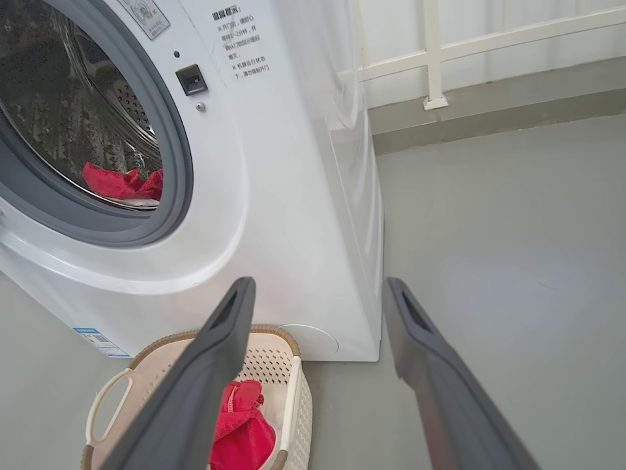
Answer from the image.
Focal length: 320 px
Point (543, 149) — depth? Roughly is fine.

Close to 83 centimetres.

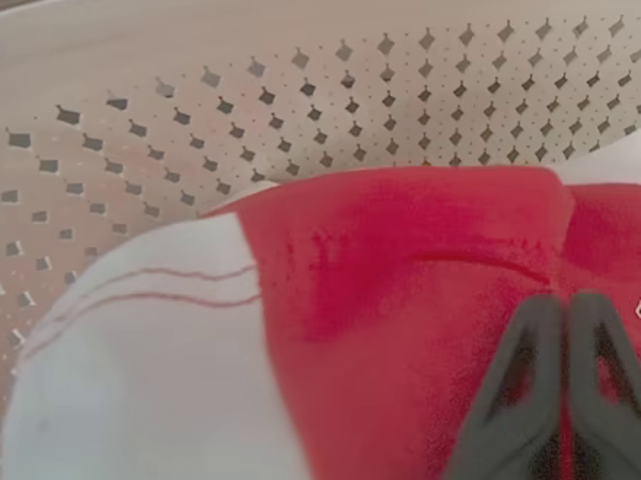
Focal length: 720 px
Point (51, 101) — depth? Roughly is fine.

Close to 21 centimetres.

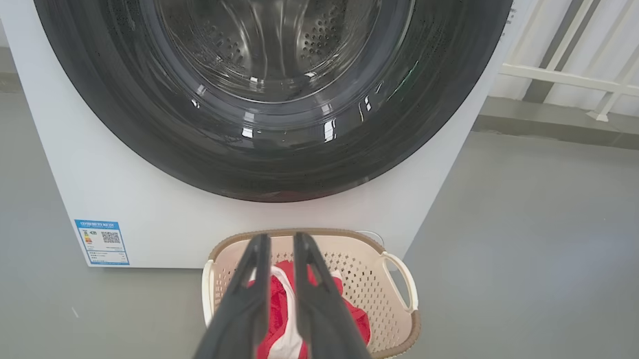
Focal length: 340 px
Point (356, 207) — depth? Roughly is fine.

Close to 56 centimetres.

